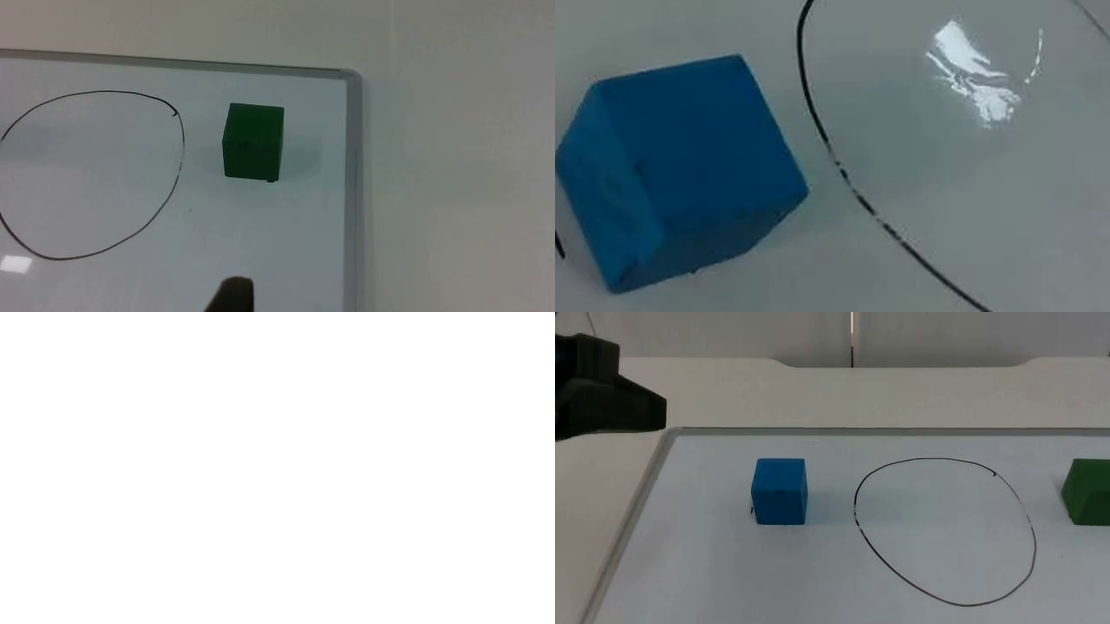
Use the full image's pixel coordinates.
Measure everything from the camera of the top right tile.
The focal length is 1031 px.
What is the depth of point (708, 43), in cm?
37.8
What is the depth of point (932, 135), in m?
0.405
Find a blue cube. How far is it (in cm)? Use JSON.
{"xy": [681, 166], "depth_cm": 28.1}
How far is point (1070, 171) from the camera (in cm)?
42.9
